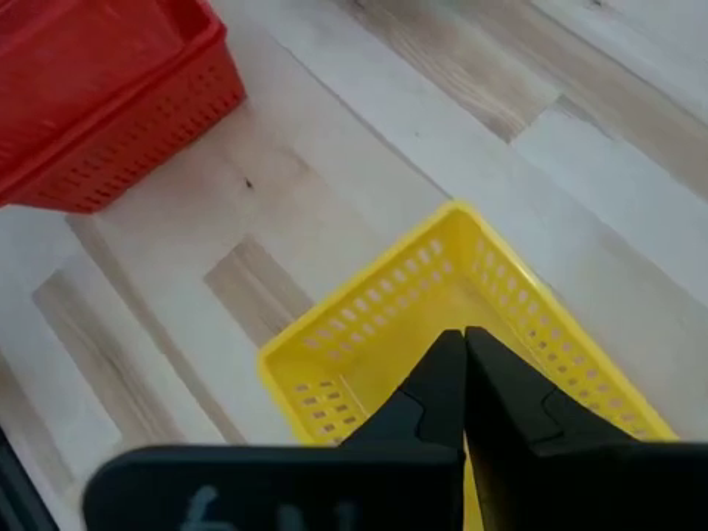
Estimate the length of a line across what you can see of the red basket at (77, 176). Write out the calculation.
Physical size: about 13.5 cm
Edges: (19, 204), (225, 39)
Apparent size = sqrt((225 - 19)^2 + (204 - 39)^2) = 264 px
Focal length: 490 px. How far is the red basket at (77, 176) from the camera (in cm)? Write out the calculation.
Distance = focal length * physical size / apparent size = 490 * 13.5 / 264 = 25.1 cm
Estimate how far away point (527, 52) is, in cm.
28.5
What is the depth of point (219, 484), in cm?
3.7
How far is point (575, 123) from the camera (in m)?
0.269
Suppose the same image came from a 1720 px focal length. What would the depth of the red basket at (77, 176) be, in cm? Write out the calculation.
Distance = focal length * physical size / apparent size = 1720 * 13.5 / 264 = 88.0 cm
